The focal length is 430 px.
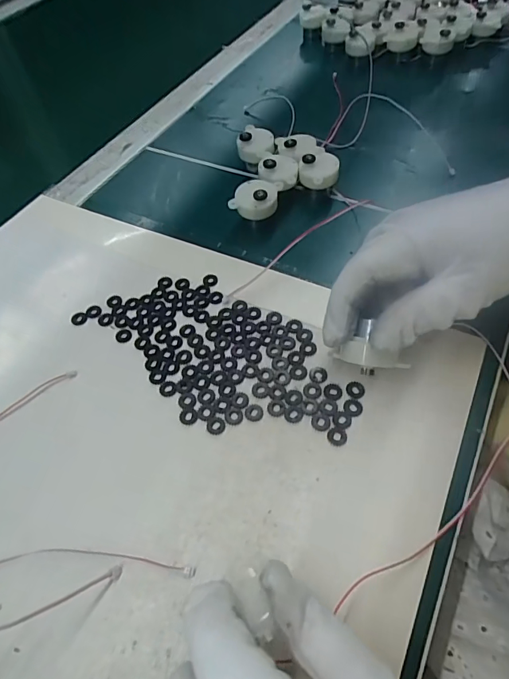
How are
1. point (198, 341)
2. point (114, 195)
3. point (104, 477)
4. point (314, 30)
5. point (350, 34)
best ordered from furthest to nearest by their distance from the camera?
point (314, 30), point (350, 34), point (114, 195), point (198, 341), point (104, 477)

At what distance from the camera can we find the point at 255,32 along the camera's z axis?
53.7 cm

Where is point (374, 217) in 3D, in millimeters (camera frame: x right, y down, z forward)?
(96, -98, 342)

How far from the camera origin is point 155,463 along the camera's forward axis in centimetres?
23.6

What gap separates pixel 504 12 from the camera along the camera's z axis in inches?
18.98

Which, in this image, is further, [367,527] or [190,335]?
[190,335]

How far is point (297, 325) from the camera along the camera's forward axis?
0.28 metres

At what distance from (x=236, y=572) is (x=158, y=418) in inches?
3.68

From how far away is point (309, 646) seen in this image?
150 millimetres

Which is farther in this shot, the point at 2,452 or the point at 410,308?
the point at 2,452

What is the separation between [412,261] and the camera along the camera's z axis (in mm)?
220

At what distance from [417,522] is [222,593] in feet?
0.34

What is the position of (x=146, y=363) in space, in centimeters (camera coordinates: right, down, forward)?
(-6.9, 1.6, 27.2)

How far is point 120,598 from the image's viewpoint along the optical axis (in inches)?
7.86

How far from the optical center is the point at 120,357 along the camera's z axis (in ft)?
0.91

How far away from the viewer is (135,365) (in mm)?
272

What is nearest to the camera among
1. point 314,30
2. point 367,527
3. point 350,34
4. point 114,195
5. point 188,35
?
point 367,527

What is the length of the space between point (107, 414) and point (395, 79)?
1.437 feet

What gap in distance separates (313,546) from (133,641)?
0.298ft

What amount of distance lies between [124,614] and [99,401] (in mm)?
114

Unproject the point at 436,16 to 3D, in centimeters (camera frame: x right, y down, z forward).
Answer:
(20.0, -35.6, 47.1)

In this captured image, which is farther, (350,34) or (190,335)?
(350,34)

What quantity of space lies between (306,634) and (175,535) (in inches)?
3.34
